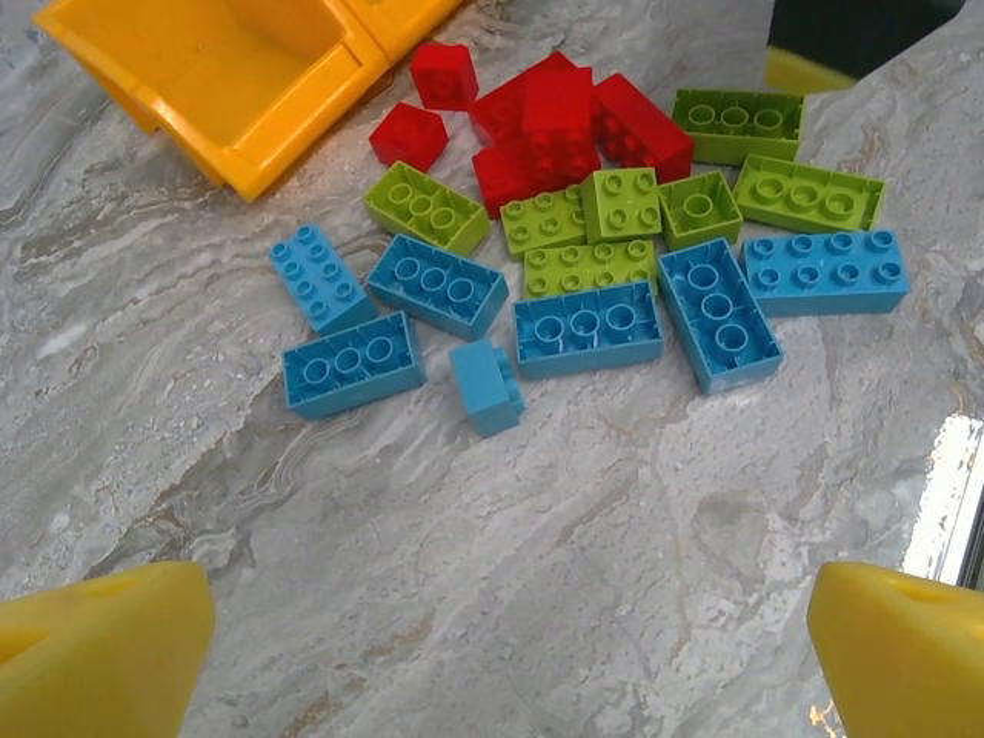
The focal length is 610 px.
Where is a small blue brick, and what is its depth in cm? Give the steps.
Pixel: (323, 285)
Opposite edges: (295, 302), (347, 266)
Size in the image = √((347 − 295)² + (302 − 266)²) = 63 px
Real size ≈ 3.2 cm
Depth = focal length × real size / size in the image = 610 × 3.2 / 63 = 31.0 cm
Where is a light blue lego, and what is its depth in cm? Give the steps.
Pixel: (832, 272)
Opposite edges: (824, 234), (827, 314)
Size in the image = √((827 − 824)² + (314 − 234)²) = 80 px
Real size ≈ 3.6 cm
Depth = focal length × real size / size in the image = 610 × 3.6 / 80 = 27.4 cm
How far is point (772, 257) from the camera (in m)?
0.268
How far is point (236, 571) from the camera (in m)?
0.276
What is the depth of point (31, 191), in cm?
42.1
